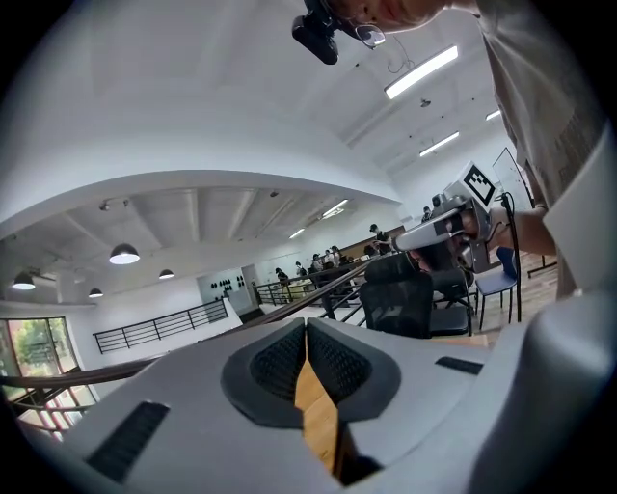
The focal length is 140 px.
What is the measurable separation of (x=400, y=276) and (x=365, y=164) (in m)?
3.19

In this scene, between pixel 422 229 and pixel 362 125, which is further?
pixel 362 125

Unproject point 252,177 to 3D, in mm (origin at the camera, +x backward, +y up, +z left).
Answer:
(-1154, 613, 477)

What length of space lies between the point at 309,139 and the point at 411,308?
2.36 meters

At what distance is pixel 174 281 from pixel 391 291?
6.43 m

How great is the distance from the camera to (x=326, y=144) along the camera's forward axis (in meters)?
2.13

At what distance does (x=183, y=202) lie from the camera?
9.578 ft

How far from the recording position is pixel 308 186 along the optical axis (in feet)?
5.44

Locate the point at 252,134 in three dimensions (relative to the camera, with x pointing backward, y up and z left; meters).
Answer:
(-1.239, 1.175, 0.569)

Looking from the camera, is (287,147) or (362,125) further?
(362,125)

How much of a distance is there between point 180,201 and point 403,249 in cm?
434.7

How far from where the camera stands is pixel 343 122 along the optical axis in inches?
88.54

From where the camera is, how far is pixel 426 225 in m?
0.17

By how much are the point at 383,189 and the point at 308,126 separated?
2.29 metres

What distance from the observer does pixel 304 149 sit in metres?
1.69

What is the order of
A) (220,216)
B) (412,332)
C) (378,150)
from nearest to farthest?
1. (412,332)
2. (378,150)
3. (220,216)

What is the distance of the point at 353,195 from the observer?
94.46 inches

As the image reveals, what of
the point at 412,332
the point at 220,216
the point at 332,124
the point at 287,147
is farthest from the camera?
the point at 220,216

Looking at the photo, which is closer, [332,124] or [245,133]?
[245,133]

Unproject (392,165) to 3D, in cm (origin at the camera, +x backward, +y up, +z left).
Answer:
(-378.7, 254.5, -267.9)

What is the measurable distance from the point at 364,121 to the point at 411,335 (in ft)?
11.61

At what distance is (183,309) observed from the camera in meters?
4.10

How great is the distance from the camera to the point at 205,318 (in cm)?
447.9
